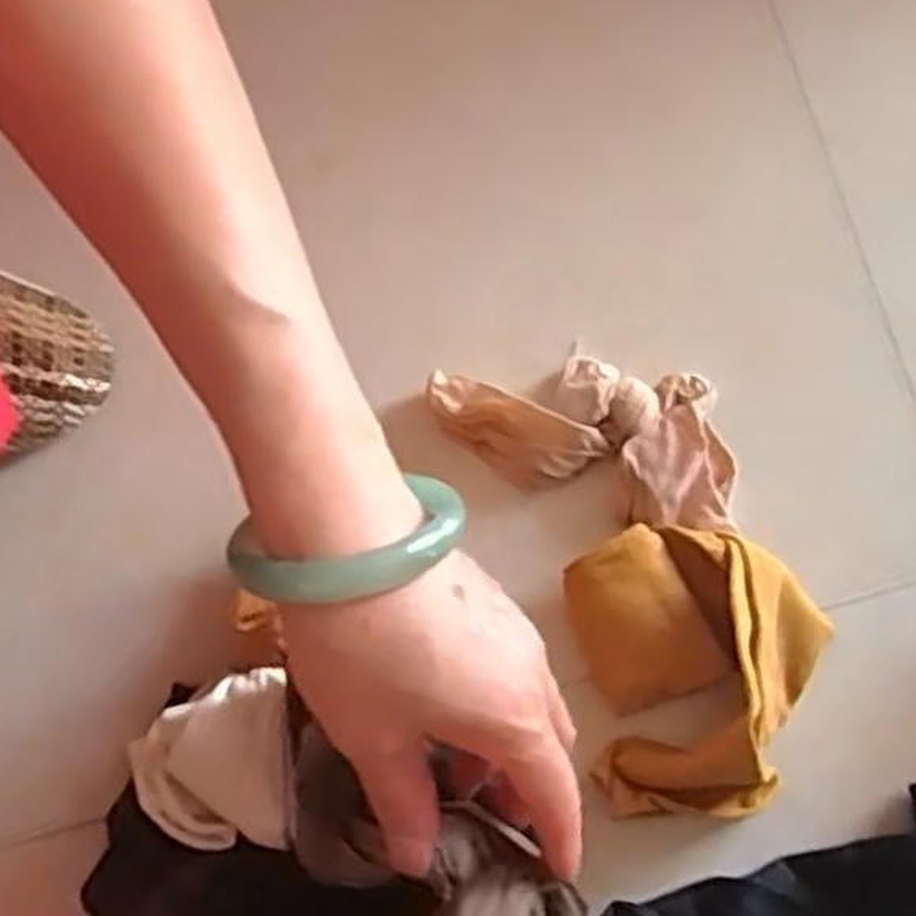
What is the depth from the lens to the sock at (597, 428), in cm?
44.6
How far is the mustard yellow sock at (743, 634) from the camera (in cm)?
41.2
